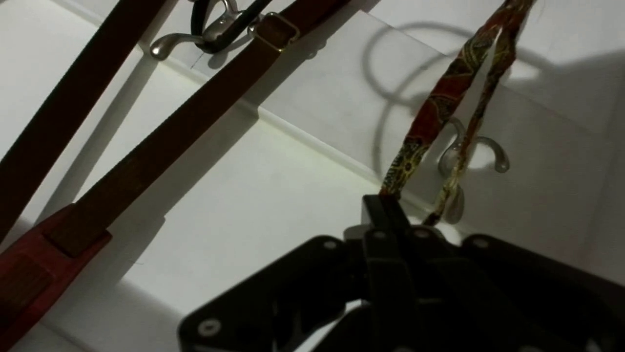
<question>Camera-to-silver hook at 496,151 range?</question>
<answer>30 centimeters, roughly.</answer>
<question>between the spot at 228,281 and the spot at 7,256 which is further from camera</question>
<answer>The spot at 228,281 is farther.</answer>
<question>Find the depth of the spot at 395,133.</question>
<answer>I'd estimate 31 centimeters.</answer>
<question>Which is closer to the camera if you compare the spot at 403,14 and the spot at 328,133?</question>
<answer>The spot at 328,133, I think.</answer>
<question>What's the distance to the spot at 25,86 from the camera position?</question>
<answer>Looks like 30 centimeters.</answer>
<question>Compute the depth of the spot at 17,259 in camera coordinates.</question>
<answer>About 21 centimeters from the camera.</answer>
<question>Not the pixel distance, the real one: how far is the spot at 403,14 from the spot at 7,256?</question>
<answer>Roughly 37 centimeters in a straight line.</answer>
